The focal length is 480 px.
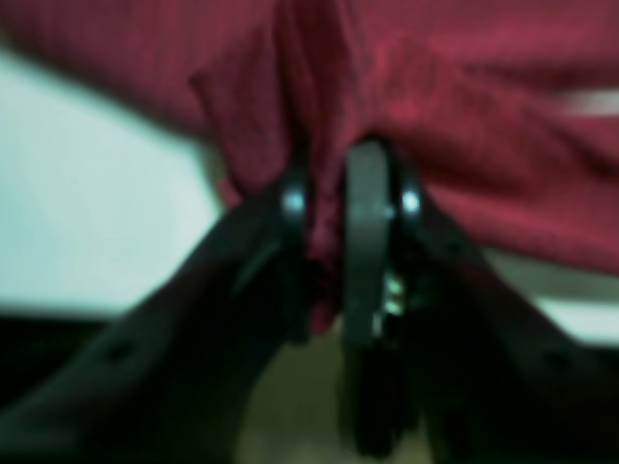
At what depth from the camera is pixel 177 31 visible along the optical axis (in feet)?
0.461

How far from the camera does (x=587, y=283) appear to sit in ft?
0.595

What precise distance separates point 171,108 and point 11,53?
49mm

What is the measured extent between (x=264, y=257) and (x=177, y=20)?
0.296 ft

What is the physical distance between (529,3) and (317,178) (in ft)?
0.356

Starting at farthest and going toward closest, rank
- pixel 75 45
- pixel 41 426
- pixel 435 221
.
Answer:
1. pixel 75 45
2. pixel 435 221
3. pixel 41 426

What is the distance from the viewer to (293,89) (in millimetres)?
118

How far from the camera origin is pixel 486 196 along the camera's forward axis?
152mm

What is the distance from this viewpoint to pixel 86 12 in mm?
136

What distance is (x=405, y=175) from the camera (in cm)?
10.1

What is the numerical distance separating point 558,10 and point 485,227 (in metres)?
0.080

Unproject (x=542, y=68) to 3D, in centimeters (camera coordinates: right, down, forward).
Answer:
(7.8, -5.5, 15.4)

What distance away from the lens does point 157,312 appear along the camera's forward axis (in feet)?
0.235

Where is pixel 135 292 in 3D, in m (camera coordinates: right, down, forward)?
(-0.055, 0.019, 0.160)

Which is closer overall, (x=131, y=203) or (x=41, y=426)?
(x=41, y=426)

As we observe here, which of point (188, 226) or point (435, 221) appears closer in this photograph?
point (435, 221)

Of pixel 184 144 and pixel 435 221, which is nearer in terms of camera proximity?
pixel 435 221

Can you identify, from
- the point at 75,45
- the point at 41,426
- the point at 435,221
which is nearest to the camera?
the point at 41,426

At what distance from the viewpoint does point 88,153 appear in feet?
0.492

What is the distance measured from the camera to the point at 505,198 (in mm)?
154

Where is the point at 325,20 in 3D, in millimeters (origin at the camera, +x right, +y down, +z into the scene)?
(4, -50, 110)

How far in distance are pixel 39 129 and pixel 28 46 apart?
0.078ft
